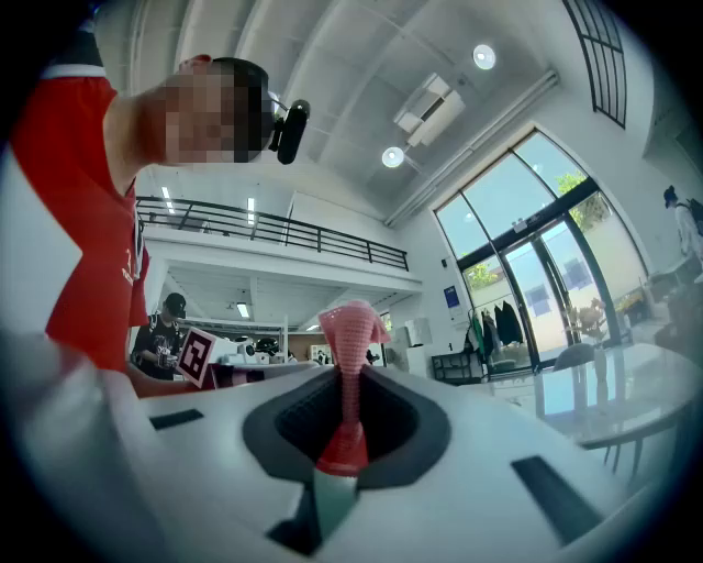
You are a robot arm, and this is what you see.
How much distance lies between the surface at 275,284 and the surface at 315,203, point to point?
8.1 feet
Tell me if the surface at 403,268 is nearer to the camera than 24 feet. Write 1 for yes and 0 for no.
1
Which is the closer of the two, the surface at 249,295 or the surface at 460,378?
the surface at 460,378
Depth-wise, the surface at 237,286 or the surface at 315,203: which comes first?
the surface at 237,286
Can you tell if the surface at 469,201 is more than 7 feet away from the camera? Write 1 for yes and 0 for no.
1
